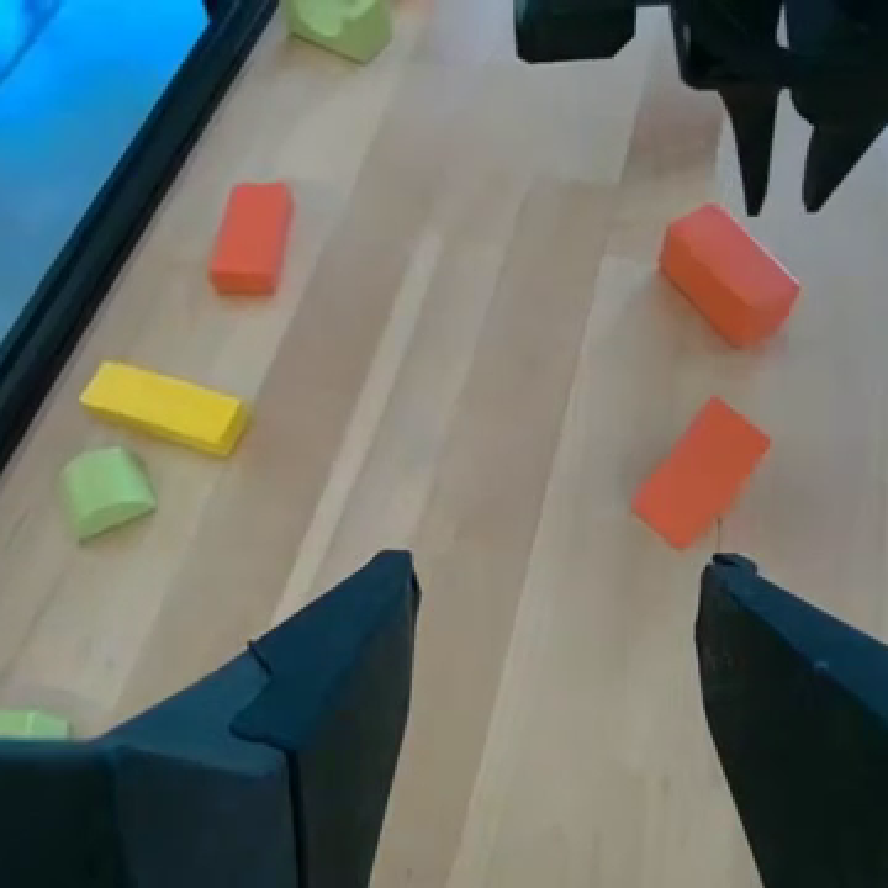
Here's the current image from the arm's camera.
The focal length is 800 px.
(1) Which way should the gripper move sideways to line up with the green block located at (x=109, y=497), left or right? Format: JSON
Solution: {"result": "left"}
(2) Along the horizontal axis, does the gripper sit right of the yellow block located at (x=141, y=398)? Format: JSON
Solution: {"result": true}
